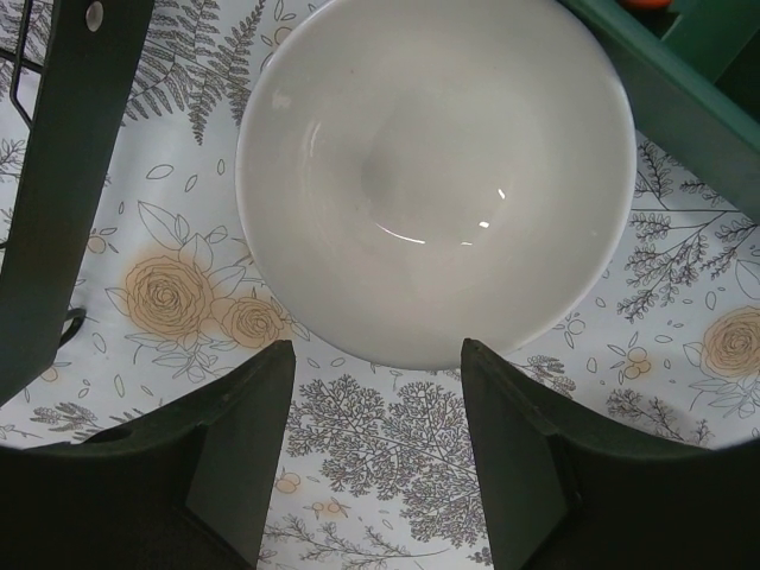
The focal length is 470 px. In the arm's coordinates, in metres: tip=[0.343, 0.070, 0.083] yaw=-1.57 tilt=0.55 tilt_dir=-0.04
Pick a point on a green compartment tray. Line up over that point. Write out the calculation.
Green compartment tray: pixel (700, 83)
Going straight down, the gripper lands at: (375, 342)
Gap right in the picture: about 0.077 m
Gap up in the picture: about 0.077 m
Picture right, in the arm's axes = (cos(yaw), sin(yaw)) = (cos(-1.57), sin(-1.57)) = (0.001, -1.000)
Picture up, in the arm's axes = (-sin(yaw), cos(yaw)) = (1.000, 0.001)
Move = gap right * picture right + gap up * picture up = 0.077 * (0.001, -1.000) + 0.077 * (1.000, 0.001) = (0.077, -0.077) m
New position = tip + move = (0.343, 0.070) + (0.077, -0.077) = (0.420, -0.007) m
Length of the move = sqrt(0.077^2 + (-0.077)^2) = 0.109 m
Already lined up (within 0.02 m)? 0.109 >= 0.02, so no
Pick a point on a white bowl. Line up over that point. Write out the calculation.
White bowl: pixel (434, 166)
Going straight down, the gripper lands at: (375, 342)
Gap right in the picture: about 0.025 m
Gap up in the picture: about 0.052 m
Picture right, in the arm's axes = (cos(yaw), sin(yaw)) = (cos(-1.57), sin(-1.57)) = (0.001, -1.000)
Picture up, in the arm's axes = (-sin(yaw), cos(yaw)) = (1.000, 0.001)
Move = gap right * picture right + gap up * picture up = 0.025 * (0.001, -1.000) + 0.052 * (1.000, 0.001) = (0.052, -0.025) m
New position = tip + move = (0.343, 0.070) + (0.052, -0.025) = (0.395, 0.045) m
Length of the move = sqrt(0.052^2 + (-0.025)^2) = 0.058 m
Already lined up (within 0.02 m)? 0.058 >= 0.02, so no
